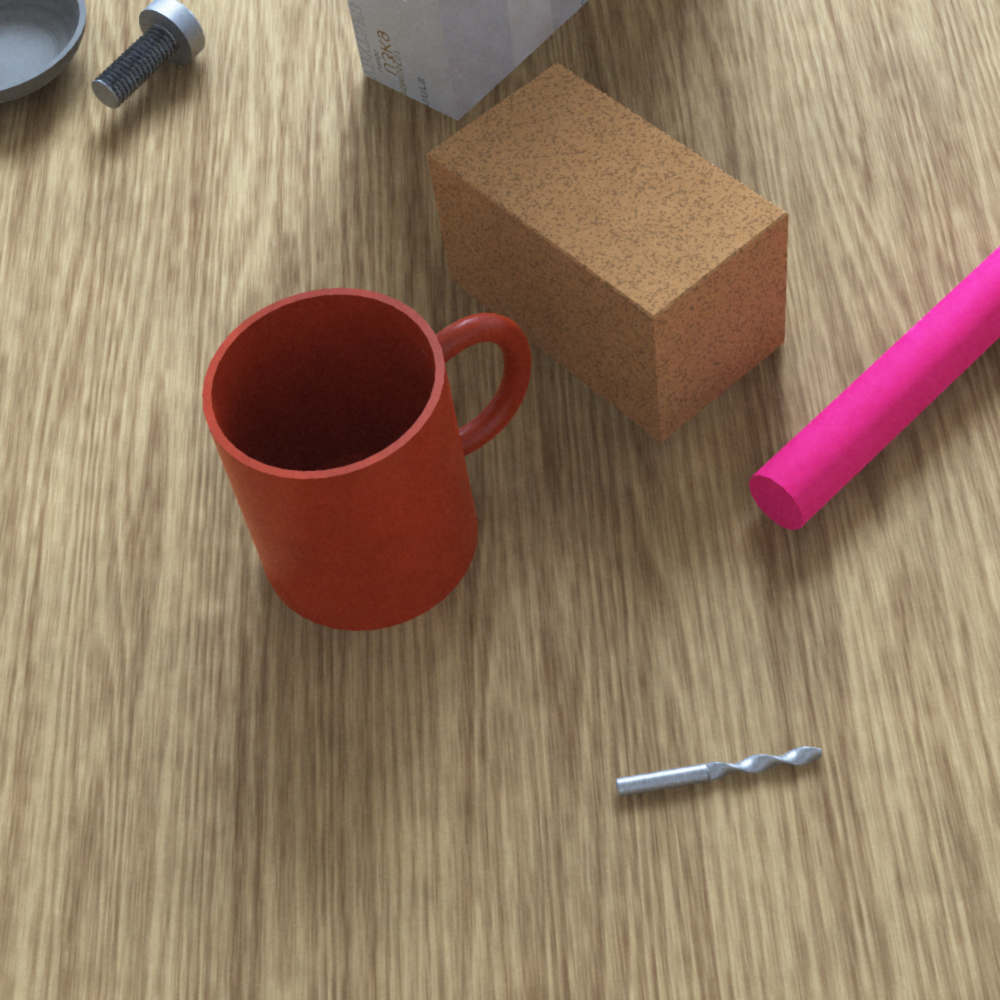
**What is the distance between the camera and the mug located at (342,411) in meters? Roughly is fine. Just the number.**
0.66

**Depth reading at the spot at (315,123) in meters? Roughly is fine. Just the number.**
0.79

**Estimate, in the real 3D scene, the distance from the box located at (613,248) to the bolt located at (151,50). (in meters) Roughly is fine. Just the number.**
0.28

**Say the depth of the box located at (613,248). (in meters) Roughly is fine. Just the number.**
0.63

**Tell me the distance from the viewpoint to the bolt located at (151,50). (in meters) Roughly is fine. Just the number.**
0.80

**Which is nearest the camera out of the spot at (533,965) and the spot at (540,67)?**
spot at (533,965)

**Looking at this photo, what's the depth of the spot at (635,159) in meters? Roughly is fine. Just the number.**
0.66

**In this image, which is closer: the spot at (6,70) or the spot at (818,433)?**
spot at (818,433)

